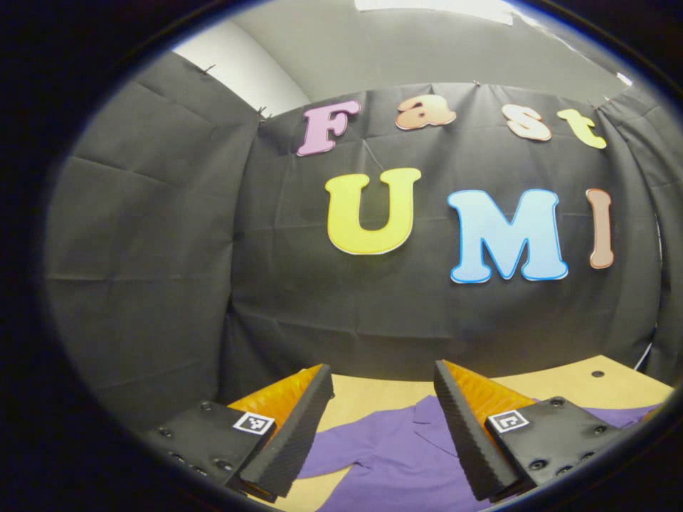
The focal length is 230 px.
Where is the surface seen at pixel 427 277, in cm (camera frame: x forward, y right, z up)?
(64.6, 25.9, -7.5)

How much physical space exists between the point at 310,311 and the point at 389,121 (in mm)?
947

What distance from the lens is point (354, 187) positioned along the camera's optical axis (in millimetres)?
822

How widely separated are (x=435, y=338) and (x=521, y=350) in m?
0.299

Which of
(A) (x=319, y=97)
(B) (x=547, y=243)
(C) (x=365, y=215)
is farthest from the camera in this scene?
(A) (x=319, y=97)

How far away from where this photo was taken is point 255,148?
3.828ft

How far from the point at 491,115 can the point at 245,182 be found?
1244 millimetres

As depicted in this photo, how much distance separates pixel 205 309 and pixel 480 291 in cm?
108.6

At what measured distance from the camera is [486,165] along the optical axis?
0.596 metres

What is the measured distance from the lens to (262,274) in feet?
3.094

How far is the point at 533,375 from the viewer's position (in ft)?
1.444

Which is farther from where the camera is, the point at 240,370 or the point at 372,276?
the point at 240,370

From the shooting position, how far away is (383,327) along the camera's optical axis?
2.230 ft

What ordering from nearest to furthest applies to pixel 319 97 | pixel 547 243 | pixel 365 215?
pixel 547 243 → pixel 365 215 → pixel 319 97

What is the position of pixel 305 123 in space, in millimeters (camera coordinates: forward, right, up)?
(1030, -230, 808)

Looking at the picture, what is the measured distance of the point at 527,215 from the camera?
1.655 feet

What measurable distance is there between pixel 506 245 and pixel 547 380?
538mm

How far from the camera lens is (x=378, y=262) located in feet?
2.385

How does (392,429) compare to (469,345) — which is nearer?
(392,429)

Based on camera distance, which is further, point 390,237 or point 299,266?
point 299,266

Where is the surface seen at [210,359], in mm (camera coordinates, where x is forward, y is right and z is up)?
(826, -634, -523)

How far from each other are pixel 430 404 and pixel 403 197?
0.726m

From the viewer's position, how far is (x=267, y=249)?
951mm
